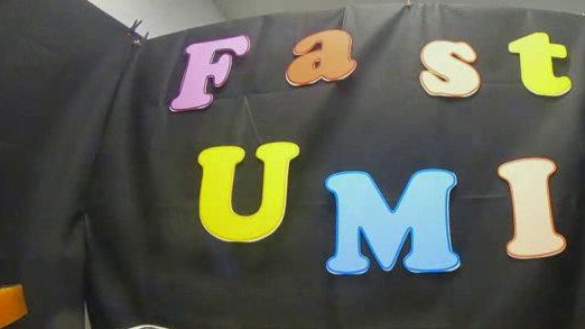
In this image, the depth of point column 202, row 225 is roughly 110.1 cm.
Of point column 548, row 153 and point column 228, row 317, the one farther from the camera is point column 228, row 317.
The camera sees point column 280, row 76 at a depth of 121.1 cm.
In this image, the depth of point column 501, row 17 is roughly 104.8 cm.
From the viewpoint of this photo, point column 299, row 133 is 109.7 cm away.
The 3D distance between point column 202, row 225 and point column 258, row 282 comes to 27.2 cm.
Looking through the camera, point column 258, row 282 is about 98.7 cm away.
